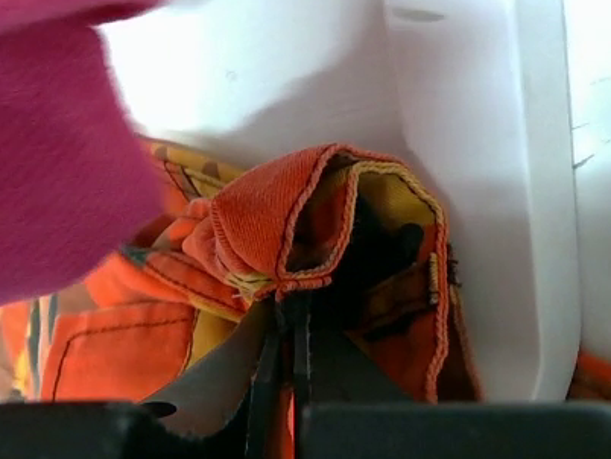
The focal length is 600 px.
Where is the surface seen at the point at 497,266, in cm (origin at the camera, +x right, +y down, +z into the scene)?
(4.6, 0.9, 14.2)

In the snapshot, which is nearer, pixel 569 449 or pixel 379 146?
pixel 569 449

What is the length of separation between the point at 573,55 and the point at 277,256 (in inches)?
2.84

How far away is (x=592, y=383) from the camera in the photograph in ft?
0.483

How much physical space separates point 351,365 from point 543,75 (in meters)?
0.075

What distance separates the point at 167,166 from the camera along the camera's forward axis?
0.237 metres

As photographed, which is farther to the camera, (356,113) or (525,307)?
(356,113)

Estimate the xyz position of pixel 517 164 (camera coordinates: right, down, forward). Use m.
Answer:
(0.047, -0.014, 0.131)

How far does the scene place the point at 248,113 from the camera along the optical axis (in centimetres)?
21.0

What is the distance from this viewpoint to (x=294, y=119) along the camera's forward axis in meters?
0.194

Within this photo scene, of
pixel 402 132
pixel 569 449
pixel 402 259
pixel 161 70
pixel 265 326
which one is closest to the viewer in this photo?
pixel 569 449

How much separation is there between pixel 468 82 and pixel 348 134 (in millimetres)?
51

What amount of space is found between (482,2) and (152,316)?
0.119m

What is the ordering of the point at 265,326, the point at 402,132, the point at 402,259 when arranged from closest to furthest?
the point at 265,326 → the point at 402,259 → the point at 402,132

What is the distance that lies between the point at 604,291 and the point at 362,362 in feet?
0.249

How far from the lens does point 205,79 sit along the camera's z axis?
221mm

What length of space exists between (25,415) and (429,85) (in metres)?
0.126

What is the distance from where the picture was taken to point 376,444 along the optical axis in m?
0.032

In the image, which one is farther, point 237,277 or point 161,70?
point 161,70

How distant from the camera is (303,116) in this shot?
0.190m

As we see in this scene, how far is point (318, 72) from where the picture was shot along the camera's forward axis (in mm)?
177

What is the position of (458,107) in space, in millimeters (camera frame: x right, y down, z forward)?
(35, -28, 138)

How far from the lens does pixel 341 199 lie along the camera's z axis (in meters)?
0.127
